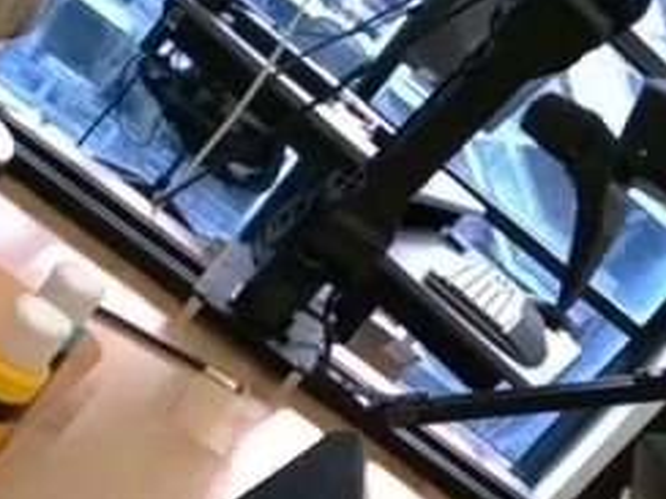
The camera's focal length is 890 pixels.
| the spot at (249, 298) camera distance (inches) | 30.8 |
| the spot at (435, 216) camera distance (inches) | 59.9 |
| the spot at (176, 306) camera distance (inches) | 30.2 |
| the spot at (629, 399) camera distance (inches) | 30.9 |
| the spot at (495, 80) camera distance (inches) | 26.9 |
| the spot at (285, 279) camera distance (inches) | 30.7 |
